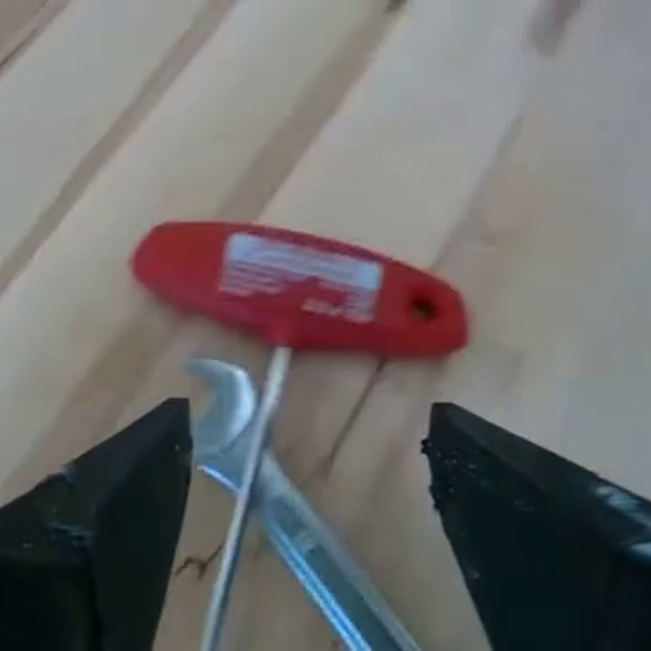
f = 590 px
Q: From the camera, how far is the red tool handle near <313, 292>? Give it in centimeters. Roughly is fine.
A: ~13 cm
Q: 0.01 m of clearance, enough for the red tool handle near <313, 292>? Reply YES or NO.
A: NO
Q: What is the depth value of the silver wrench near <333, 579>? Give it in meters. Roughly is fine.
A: ~0.12 m
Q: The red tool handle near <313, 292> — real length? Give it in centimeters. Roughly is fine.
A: ~8 cm
